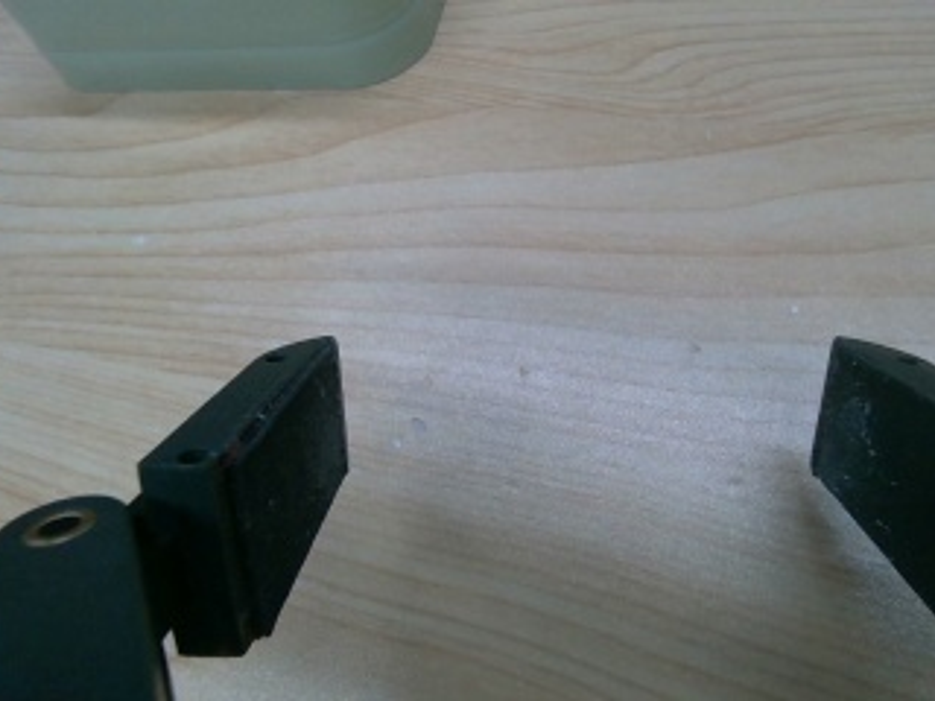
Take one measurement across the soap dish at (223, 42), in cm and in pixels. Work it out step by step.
True size ≈ 11.2 cm
Edge pixels: (39, 46), (428, 46)
Size in the image = 428 − 39 = 389 px
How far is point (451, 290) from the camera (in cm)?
13.8
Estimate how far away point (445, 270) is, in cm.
14.0
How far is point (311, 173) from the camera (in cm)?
16.0
